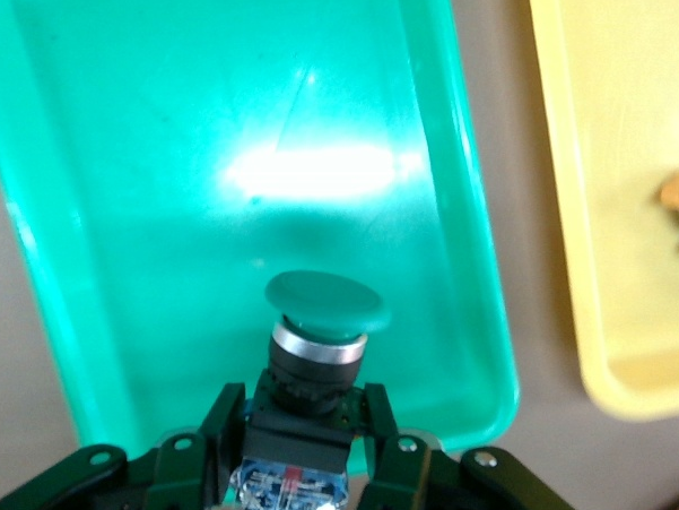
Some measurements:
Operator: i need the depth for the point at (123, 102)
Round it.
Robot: Roughly 25 centimeters.
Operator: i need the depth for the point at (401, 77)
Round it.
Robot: Roughly 25 centimeters.
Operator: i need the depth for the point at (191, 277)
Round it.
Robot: Roughly 26 centimeters.
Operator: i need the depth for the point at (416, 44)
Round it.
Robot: Roughly 24 centimeters.
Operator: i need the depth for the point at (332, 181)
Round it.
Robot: Roughly 26 centimeters.
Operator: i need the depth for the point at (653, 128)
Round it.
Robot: Roughly 26 centimeters.
